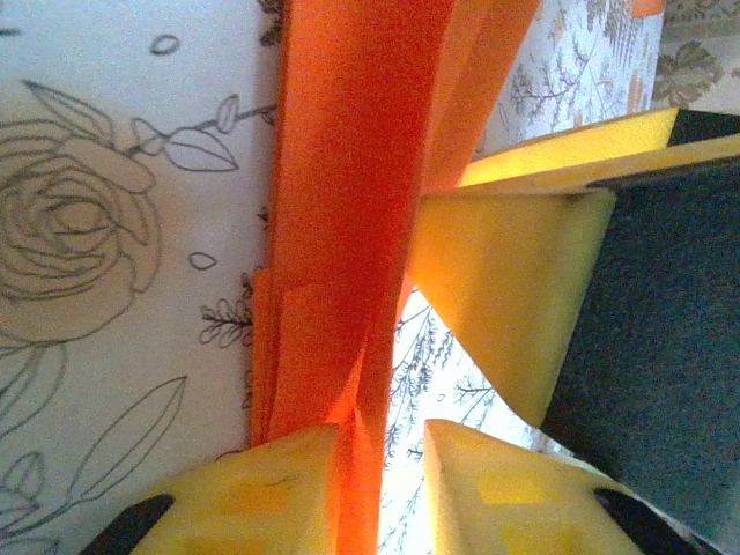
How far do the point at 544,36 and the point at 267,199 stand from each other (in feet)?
0.503

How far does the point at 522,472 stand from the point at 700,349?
33mm

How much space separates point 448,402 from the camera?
0.158m

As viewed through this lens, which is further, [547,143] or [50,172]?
[547,143]

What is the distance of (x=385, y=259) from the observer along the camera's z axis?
0.098 meters

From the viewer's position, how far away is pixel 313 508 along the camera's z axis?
68 mm

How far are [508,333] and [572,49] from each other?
19.9cm

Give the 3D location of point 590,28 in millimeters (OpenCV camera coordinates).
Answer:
(111, -129, 230)

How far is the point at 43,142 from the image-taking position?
0.050m

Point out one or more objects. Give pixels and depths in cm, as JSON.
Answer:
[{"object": "folded paper", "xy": [348, 208], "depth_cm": 9.0}]

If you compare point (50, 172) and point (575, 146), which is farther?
point (575, 146)

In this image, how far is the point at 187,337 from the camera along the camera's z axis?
6.9cm

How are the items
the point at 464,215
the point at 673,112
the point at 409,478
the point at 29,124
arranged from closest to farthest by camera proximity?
the point at 29,124 < the point at 464,215 < the point at 673,112 < the point at 409,478

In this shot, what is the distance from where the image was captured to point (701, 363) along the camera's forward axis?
5.2 cm

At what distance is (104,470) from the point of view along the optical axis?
62 millimetres

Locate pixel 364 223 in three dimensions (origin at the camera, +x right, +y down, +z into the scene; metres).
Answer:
(-0.002, -0.011, 0.093)

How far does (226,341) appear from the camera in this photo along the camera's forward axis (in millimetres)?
76
